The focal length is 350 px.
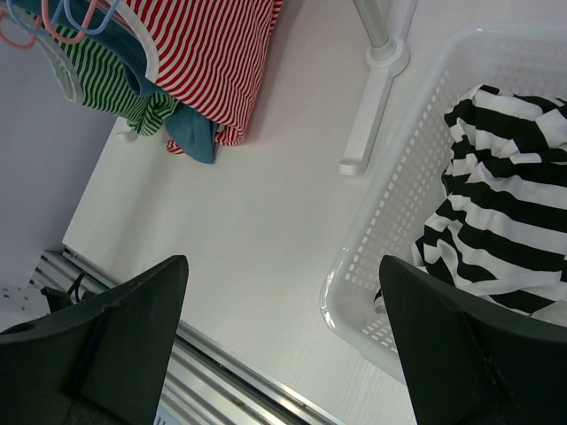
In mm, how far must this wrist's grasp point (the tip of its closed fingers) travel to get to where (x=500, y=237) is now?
240

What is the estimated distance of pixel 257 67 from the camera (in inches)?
21.27

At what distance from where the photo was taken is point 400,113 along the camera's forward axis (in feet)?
1.552

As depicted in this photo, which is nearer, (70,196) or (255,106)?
(255,106)

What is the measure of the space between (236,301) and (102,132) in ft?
1.879

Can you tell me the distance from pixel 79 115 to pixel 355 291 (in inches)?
28.71

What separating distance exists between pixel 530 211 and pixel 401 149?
0.417 feet

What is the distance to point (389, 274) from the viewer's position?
0.451 ft

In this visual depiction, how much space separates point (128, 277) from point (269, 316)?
309 millimetres

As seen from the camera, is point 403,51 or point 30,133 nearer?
point 403,51

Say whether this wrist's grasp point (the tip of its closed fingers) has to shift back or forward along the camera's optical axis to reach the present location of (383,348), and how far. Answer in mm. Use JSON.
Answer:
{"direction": "forward", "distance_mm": 163}

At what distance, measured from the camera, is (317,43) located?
57.1 cm

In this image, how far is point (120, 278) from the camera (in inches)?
25.46

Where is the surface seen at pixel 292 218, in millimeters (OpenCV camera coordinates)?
(8, 3, 508)

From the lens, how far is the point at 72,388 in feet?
0.227

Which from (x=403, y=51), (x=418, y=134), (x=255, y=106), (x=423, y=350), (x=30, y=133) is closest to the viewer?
(x=423, y=350)

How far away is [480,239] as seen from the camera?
1.001ft

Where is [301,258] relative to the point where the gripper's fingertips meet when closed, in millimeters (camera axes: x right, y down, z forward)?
(22, 39, 335)

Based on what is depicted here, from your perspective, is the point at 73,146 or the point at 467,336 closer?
the point at 467,336

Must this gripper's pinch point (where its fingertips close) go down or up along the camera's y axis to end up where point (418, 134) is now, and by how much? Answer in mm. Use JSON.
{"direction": "up", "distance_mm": 107}

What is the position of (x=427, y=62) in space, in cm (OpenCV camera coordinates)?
(19.3, -21.2, 47.3)

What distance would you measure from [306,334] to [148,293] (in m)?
0.377

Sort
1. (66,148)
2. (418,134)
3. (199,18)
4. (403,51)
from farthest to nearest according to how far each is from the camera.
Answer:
(66,148), (403,51), (199,18), (418,134)

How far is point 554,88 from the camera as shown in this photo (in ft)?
1.152

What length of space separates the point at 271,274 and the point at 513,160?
12.85 inches

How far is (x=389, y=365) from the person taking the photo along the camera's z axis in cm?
30.3

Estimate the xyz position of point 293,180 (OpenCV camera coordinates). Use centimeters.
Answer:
(1.0, -5.4, 52.3)
